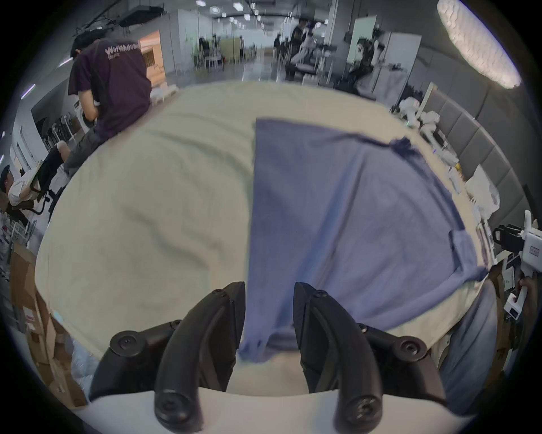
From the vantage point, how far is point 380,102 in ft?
6.65

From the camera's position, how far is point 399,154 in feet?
1.23

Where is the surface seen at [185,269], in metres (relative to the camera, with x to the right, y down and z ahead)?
(-0.110, 0.067, 0.180)

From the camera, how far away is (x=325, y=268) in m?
0.20

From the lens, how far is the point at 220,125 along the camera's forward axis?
359 millimetres

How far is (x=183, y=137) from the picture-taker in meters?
0.33

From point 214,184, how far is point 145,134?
371 millimetres

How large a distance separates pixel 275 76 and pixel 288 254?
4.06 m

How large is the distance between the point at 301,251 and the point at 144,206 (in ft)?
0.88

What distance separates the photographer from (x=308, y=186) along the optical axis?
0.26 m

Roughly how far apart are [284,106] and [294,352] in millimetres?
614

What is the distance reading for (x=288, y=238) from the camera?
0.21 m

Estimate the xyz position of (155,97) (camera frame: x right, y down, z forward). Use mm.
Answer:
(-605, -629, 532)

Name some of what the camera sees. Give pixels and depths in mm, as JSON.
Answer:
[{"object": "blue cloth", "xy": [336, 219], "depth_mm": 235}]

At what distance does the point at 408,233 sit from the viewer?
0.769ft

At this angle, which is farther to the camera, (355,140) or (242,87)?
(242,87)

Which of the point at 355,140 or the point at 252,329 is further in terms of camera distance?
the point at 355,140

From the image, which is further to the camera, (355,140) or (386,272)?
(355,140)
